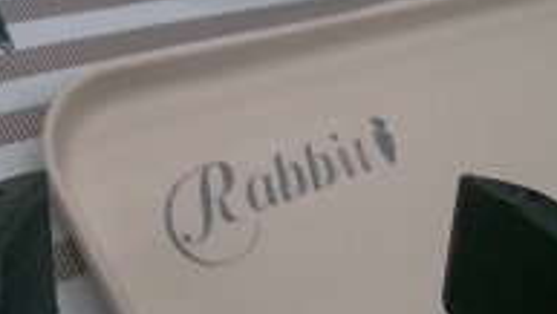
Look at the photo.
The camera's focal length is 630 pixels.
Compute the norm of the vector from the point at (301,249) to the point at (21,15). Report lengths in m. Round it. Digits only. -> 0.12
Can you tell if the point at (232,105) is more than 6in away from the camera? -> Yep
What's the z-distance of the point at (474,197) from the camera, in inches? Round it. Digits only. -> 4
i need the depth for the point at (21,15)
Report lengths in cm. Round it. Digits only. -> 20
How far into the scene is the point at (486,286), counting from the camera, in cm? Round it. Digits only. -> 10
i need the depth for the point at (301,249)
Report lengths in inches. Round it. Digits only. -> 8
